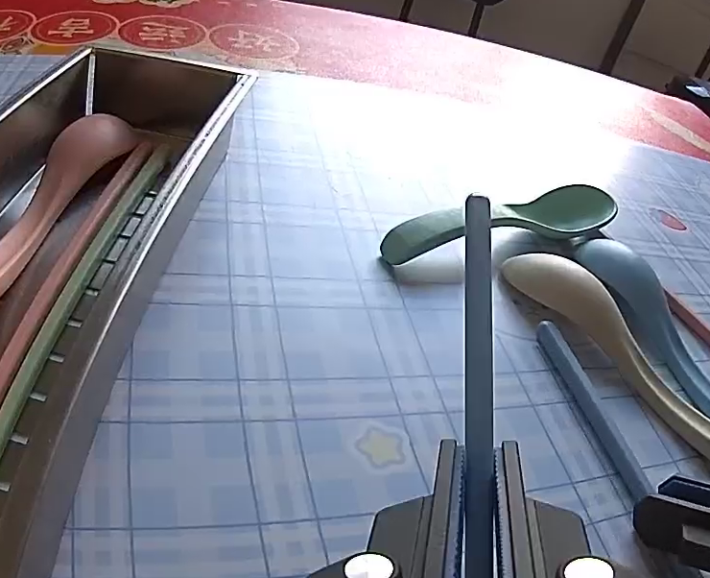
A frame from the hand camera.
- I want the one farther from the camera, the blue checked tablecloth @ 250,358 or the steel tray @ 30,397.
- the blue checked tablecloth
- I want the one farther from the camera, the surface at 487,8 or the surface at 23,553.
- the surface at 487,8
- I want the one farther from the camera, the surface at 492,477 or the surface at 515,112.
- the surface at 515,112
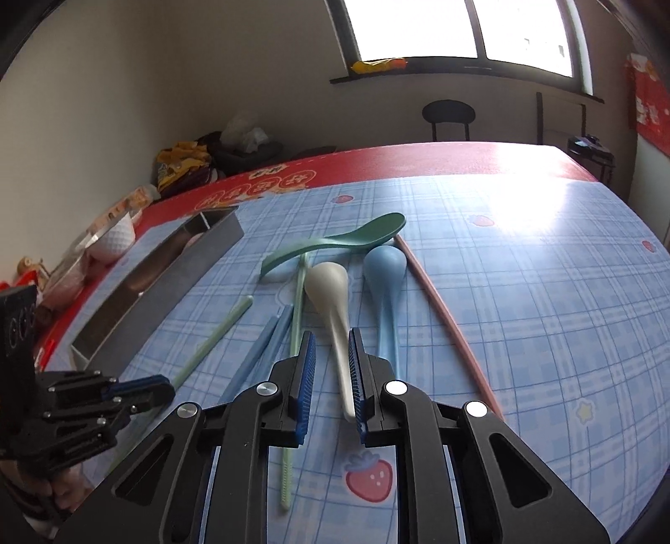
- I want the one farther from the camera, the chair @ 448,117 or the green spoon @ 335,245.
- the chair
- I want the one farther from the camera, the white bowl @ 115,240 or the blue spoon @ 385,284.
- the white bowl
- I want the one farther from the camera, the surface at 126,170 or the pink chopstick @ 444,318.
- the surface at 126,170
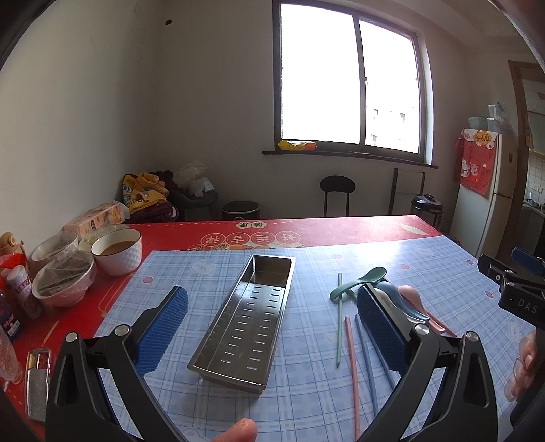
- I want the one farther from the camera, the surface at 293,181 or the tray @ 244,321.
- the surface at 293,181
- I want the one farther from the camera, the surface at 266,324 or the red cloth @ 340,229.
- the red cloth @ 340,229
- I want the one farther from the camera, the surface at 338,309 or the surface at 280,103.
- the surface at 280,103
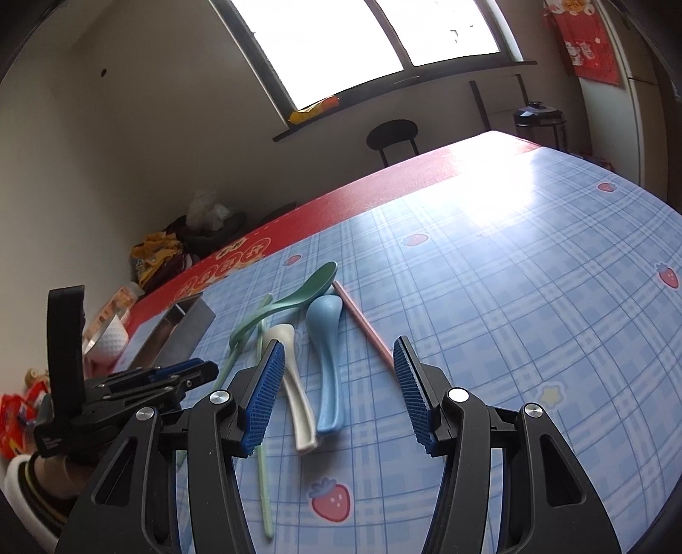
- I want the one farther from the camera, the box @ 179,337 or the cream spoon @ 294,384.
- the box
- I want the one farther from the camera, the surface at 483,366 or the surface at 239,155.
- the surface at 239,155
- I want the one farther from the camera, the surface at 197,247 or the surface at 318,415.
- the surface at 197,247
